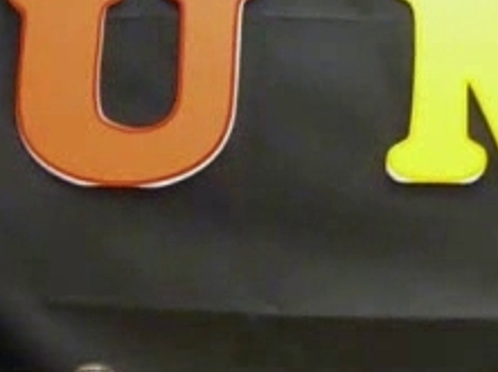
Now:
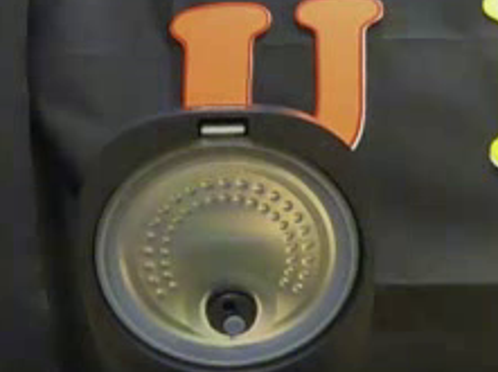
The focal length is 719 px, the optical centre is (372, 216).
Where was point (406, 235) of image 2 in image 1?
[280, 254]
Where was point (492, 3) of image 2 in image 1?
out of view
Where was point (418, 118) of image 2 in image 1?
[300, 113]
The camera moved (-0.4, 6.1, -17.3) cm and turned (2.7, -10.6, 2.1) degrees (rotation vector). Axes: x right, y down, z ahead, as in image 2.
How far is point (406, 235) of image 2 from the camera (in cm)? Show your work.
In image 1: (280, 254)
Lens distortion: too large to triangulate
Depth by eye ≈ 93.1 cm
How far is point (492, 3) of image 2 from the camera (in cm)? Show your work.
In image 1: out of view, so can't triangulate
Depth by eye ≈ 91.1 cm
